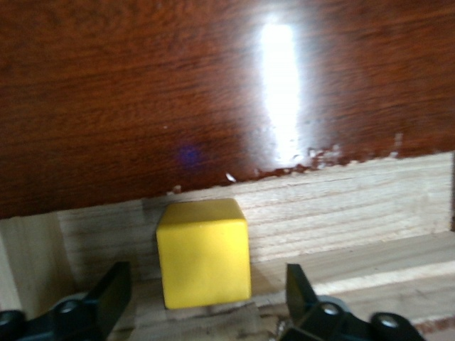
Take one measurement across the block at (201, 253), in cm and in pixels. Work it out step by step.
Physical size ≈ 4.9 cm
Endpoints: (159, 258), (249, 248)
Size in pixels = √((249 - 159)² + (258 - 248)²) = 91 px
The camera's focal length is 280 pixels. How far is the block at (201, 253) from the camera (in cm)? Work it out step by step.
Depth = focal length × physical size / size in pixels = 280 × 4.9 / 91 = 15.1 cm
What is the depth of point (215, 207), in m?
0.175
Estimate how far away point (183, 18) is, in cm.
9.8
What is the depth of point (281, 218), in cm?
20.4
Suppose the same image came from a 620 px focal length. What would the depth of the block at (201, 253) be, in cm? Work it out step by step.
Depth = focal length × physical size / size in pixels = 620 × 4.9 / 91 = 33.4 cm
